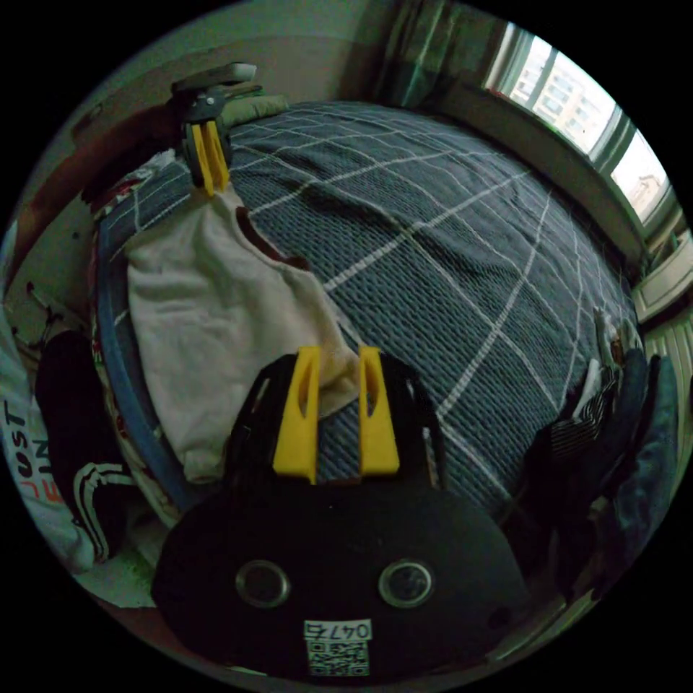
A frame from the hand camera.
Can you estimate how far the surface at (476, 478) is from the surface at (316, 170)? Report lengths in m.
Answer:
~0.594 m
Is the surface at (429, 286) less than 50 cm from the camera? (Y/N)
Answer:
Y
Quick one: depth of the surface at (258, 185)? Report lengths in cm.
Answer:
That's 29.9 cm.
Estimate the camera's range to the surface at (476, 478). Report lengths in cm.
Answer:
Estimated at 19.2 cm.
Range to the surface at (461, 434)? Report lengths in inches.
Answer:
Estimated at 8.2 in.
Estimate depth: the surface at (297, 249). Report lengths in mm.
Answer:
Roughly 257 mm from the viewpoint.
